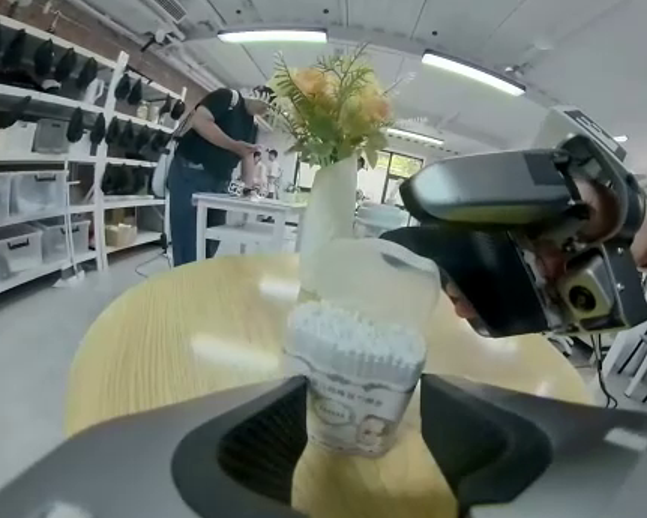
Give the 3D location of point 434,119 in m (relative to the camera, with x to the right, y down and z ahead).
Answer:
(2.090, -2.825, 3.716)

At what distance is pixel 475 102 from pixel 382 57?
5.486 ft

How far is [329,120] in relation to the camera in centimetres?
24.7

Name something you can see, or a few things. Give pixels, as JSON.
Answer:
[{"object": "clear lid", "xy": [374, 277]}]

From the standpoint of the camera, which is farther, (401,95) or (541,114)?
(401,95)

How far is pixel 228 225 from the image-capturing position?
5.435 ft

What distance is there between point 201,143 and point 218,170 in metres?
0.215

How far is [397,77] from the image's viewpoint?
2.739 metres

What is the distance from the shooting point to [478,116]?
3033 millimetres

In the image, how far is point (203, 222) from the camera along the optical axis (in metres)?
1.358

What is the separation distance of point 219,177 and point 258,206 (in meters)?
0.508

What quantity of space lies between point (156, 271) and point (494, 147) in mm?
5987

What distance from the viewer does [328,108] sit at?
238 mm

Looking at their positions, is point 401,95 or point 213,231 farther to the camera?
point 401,95

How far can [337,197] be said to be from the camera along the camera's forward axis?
0.964ft

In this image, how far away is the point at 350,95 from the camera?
9.06 inches

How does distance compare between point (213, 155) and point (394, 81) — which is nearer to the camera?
point (213, 155)

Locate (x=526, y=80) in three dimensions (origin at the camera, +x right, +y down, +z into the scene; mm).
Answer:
(2370, -2305, 1668)
